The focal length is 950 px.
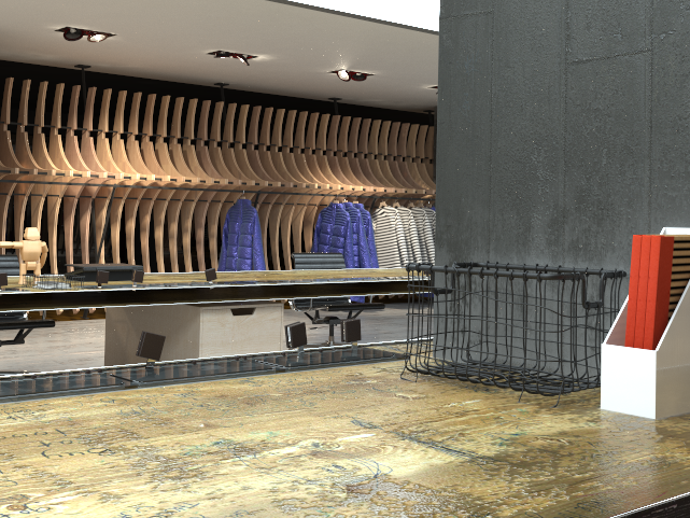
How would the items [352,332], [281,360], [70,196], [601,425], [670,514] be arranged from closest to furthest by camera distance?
1. [670,514]
2. [601,425]
3. [281,360]
4. [352,332]
5. [70,196]

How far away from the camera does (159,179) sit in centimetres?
1020

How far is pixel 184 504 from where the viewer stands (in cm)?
130

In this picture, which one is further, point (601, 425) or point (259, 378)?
point (259, 378)

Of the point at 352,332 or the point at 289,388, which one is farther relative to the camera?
the point at 352,332

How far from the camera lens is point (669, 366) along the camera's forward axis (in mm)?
1961

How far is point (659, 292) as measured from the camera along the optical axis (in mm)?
1954

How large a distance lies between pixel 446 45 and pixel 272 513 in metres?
1.73

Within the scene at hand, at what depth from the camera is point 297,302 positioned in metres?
7.47

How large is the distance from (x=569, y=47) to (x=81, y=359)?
232 inches

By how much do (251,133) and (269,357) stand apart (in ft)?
30.9

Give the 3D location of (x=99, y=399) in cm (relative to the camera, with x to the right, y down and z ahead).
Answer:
(-51, 29, 201)

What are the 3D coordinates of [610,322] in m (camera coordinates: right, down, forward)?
(0.60, 0.14, 2.19)

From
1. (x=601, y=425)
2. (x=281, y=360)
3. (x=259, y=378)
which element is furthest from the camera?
(x=281, y=360)

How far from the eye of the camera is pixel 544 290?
239cm

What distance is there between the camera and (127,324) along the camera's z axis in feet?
19.4

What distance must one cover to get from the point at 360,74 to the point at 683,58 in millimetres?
8700

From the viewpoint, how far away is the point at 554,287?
2407 millimetres

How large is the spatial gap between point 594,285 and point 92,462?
131cm

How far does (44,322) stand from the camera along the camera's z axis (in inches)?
223

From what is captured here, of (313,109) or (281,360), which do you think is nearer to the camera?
(281,360)

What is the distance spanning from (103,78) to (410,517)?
11.8 m

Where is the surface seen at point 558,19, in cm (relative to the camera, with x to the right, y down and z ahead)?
(54, -60, 238)
